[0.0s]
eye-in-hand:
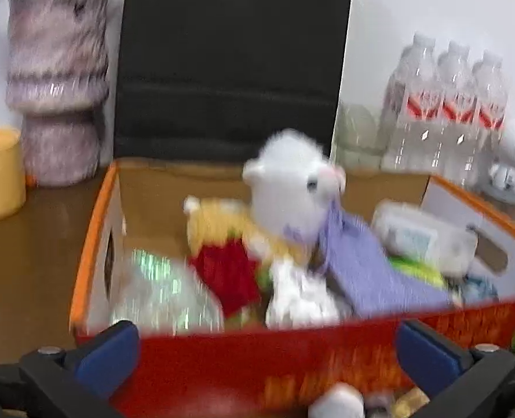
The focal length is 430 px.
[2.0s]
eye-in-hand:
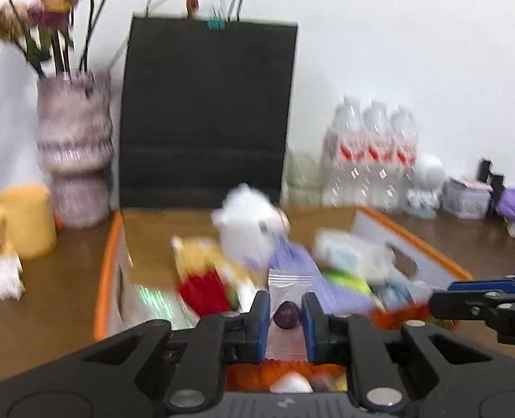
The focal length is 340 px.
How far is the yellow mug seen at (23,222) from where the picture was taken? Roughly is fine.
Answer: 373 millimetres
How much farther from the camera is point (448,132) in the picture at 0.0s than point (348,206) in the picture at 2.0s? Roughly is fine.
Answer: 122 millimetres
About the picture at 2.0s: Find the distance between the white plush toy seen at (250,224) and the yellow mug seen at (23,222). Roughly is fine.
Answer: 318 millimetres
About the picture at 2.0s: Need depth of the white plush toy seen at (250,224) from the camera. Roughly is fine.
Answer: 301 millimetres
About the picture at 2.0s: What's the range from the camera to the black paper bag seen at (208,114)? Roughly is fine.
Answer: 479 millimetres
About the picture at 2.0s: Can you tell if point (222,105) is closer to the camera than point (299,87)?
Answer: yes
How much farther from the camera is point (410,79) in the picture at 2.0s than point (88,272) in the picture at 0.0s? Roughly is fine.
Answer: 417 millimetres
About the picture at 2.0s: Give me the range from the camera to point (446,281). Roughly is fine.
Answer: 309 millimetres
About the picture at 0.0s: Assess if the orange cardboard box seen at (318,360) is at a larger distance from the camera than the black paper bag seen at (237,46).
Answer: no
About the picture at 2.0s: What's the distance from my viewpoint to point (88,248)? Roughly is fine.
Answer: 440 millimetres
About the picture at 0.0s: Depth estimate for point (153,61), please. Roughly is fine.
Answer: 450 millimetres
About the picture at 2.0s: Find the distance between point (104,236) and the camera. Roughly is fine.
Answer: 476 millimetres
